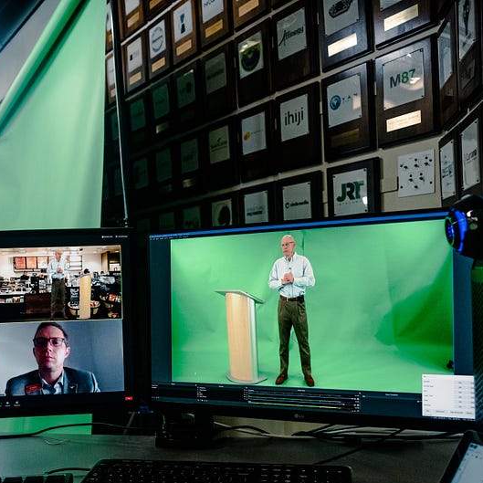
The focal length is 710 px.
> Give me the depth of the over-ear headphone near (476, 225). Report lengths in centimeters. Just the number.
102.7
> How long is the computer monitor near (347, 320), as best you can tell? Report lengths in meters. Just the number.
0.609
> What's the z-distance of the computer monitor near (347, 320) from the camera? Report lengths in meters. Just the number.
1.331
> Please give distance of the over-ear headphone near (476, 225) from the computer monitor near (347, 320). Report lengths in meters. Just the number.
0.349
